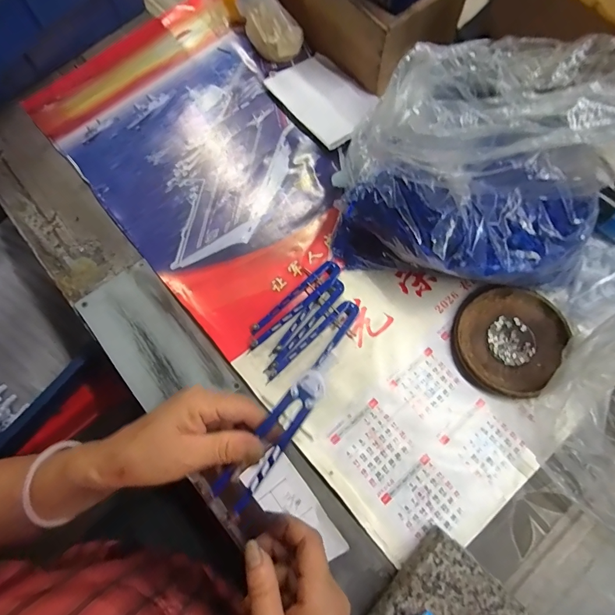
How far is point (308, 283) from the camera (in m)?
0.41
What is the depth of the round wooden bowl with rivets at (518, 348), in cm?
39.2
